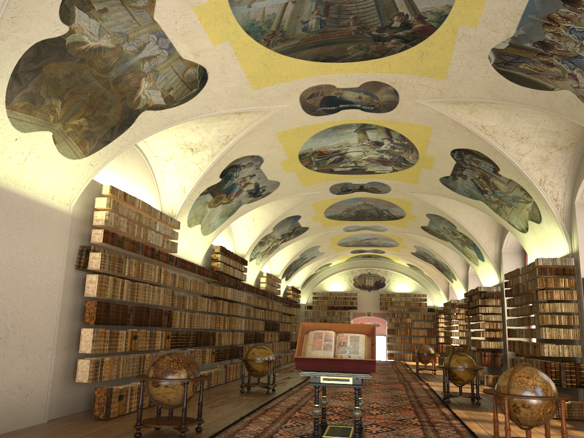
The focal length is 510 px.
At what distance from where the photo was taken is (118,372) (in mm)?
11093

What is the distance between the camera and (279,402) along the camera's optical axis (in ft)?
42.3

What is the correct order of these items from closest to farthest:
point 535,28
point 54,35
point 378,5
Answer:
point 54,35, point 535,28, point 378,5

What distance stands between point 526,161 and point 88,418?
461 inches

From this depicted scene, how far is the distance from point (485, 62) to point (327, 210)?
1379cm

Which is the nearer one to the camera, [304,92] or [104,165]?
[104,165]

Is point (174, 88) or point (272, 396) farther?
point (272, 396)

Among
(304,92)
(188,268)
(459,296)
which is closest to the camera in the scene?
(304,92)

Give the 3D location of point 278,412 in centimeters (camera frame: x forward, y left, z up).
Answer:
(1142, 30, -413)

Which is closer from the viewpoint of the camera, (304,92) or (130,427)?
(130,427)

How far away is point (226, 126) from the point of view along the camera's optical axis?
13.1 metres

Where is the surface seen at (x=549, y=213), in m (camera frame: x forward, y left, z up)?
(13.32, -6.78, 0.42)

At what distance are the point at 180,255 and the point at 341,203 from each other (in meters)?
8.73

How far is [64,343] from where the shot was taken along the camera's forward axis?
10.3 m

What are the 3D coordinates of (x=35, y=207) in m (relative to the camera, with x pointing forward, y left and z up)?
(9.28, 4.71, 0.40)

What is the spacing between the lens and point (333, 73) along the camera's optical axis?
37.1 ft

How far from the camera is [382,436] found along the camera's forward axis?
900 cm

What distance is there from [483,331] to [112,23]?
686 inches

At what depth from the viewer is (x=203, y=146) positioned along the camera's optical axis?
13.7m

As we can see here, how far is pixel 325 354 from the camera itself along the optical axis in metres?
7.87

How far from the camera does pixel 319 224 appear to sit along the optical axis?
2557cm

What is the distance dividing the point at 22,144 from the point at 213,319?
10186 mm

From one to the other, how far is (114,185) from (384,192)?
11448 mm
